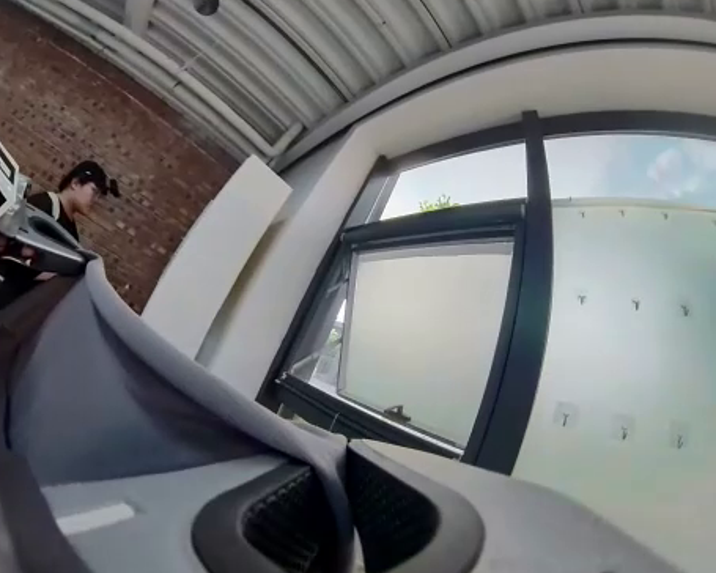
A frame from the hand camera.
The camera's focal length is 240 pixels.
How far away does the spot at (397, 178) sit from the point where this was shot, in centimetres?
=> 147.3 cm.
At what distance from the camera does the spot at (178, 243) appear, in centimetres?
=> 153.5 cm.
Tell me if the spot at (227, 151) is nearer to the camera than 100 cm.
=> No.
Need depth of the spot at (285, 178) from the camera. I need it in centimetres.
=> 175.8 cm.
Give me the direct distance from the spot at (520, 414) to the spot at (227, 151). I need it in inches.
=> 95.9 in.
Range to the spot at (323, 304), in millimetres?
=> 1123 mm.
